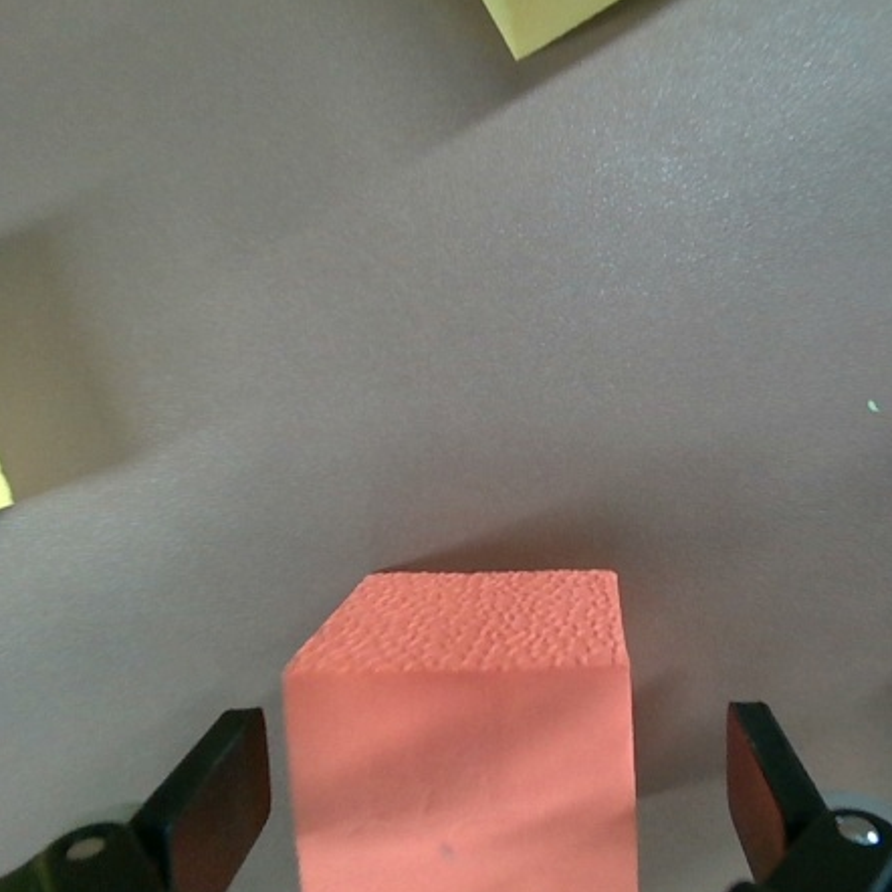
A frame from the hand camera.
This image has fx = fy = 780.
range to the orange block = 12.8 cm.
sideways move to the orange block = Left by 0.4 cm.
